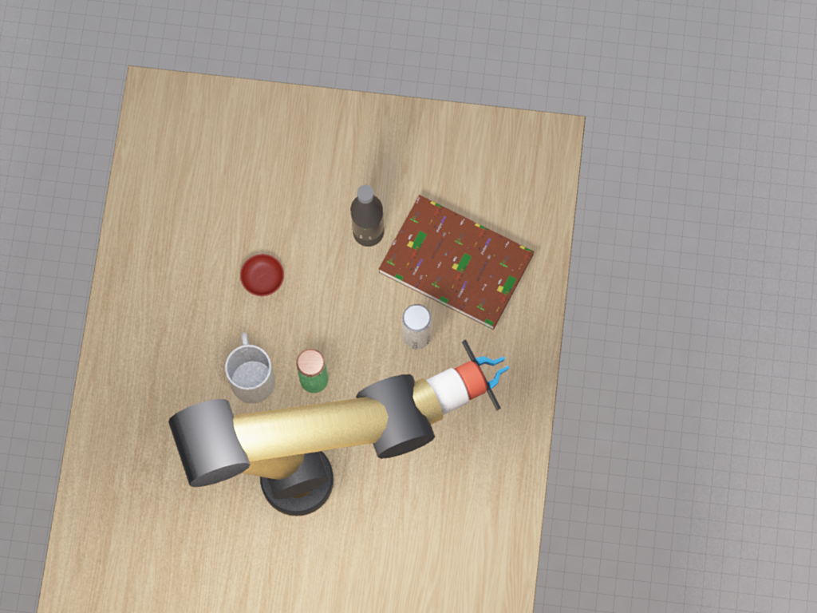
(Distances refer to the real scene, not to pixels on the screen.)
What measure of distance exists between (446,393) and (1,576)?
1.456m

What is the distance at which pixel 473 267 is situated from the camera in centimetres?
404.6

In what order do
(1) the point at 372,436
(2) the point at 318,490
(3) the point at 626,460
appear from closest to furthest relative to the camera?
(1) the point at 372,436 < (2) the point at 318,490 < (3) the point at 626,460

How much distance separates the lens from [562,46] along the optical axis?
4.942m

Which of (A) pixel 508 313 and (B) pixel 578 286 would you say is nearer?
(A) pixel 508 313

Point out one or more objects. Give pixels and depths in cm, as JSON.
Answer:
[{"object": "can", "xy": [312, 370], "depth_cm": 387.8}, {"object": "mug", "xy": [250, 373], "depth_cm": 401.2}]

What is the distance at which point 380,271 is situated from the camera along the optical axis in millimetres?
4060

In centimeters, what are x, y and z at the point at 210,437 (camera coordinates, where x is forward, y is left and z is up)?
(340.4, 31.4, -20.8)

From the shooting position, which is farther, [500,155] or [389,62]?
[389,62]

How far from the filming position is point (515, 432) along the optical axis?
398.2 centimetres

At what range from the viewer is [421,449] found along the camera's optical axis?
3.974 meters

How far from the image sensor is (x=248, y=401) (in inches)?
156.79

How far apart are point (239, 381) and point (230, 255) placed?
0.250 meters

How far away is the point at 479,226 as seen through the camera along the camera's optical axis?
406.8 centimetres

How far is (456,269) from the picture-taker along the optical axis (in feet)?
13.272

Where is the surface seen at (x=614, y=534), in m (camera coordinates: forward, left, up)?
(4.635, -0.445, -0.491)

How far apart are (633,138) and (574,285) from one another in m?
0.375

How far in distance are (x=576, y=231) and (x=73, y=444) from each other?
4.497 ft
